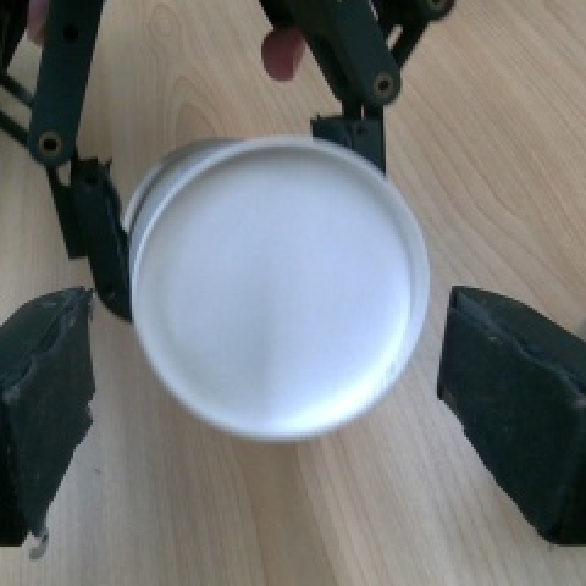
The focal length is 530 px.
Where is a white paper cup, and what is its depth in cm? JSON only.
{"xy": [279, 267], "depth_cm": 11.4}
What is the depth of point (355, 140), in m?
0.129
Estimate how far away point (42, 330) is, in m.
0.081
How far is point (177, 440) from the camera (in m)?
0.202
